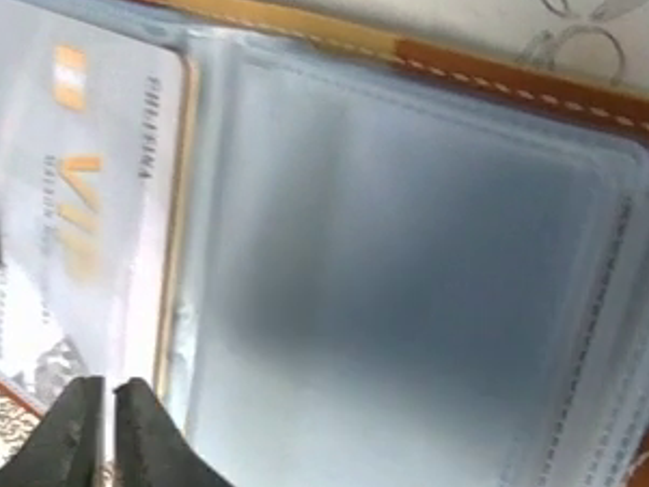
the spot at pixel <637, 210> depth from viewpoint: 12.6 centimeters
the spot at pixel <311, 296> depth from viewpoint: 15.4 centimeters
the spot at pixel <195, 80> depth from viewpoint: 15.6 centimeters
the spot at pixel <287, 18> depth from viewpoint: 15.3 centimeters
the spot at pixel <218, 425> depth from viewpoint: 16.7 centimeters
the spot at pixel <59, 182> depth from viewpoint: 17.8 centimeters
